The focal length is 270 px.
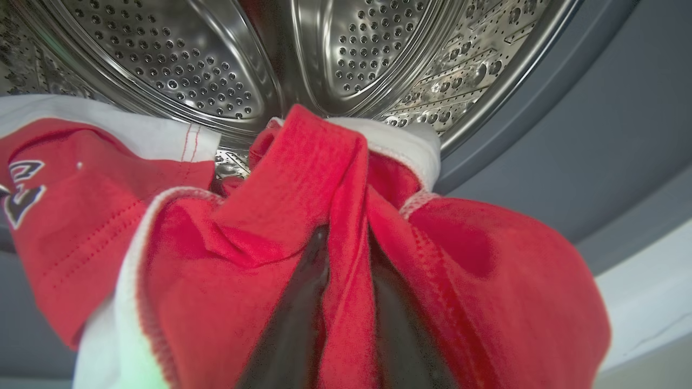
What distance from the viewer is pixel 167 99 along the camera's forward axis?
0.348 metres

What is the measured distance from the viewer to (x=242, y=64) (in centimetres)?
33.8

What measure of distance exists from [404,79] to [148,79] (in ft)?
1.092

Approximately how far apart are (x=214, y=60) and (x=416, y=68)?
256 mm

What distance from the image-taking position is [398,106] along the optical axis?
0.337 m

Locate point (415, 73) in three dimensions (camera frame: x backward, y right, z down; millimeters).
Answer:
(-330, 87, -170)

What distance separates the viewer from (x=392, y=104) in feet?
1.140

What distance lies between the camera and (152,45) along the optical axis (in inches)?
12.22

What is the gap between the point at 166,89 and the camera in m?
0.343

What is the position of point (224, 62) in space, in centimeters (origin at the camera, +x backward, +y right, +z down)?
(-33.4, -15.7, -18.7)

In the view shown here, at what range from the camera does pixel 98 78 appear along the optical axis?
314mm

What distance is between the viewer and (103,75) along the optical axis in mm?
316

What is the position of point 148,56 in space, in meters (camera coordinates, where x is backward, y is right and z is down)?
(-0.319, -0.246, -0.189)

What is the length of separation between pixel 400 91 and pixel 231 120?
239 millimetres

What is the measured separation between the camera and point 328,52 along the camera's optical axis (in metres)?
0.345

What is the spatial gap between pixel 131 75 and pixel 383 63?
1.074 ft

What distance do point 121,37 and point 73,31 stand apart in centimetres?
5.3

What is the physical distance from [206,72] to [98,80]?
5.16 inches
